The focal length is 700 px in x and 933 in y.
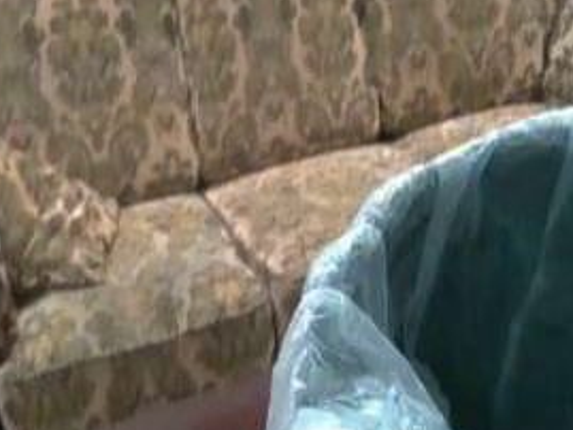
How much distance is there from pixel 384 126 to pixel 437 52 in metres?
0.221

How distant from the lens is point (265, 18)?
75.45 inches

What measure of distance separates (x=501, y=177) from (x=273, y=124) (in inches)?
66.19

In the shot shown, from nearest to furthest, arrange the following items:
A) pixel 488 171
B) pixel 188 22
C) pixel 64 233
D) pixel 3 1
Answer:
pixel 488 171
pixel 64 233
pixel 3 1
pixel 188 22

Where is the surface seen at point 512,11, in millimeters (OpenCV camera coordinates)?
(661, -446, 2127)

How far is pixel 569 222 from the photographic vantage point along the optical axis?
261mm

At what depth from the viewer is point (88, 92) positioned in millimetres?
1766

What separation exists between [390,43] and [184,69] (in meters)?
0.600

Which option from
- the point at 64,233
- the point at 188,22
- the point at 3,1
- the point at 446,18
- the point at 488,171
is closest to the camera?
the point at 488,171

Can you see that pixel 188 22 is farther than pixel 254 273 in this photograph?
Yes

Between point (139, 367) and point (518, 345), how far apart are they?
3.520ft

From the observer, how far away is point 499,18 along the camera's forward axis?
2.114m

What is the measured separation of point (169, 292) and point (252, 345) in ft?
0.591

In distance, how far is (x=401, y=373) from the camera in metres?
0.219

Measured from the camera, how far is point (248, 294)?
1357 mm

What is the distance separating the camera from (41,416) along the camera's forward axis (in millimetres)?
1228

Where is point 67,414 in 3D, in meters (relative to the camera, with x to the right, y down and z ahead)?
(-0.406, 0.274, 1.236)

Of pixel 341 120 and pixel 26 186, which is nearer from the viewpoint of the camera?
pixel 26 186

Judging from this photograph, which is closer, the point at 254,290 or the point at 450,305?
the point at 450,305

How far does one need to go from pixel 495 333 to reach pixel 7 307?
119.8 cm

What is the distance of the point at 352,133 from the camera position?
6.571 ft

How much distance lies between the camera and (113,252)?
151.9cm

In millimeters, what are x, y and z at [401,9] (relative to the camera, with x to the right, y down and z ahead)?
(322, -436, 2037)
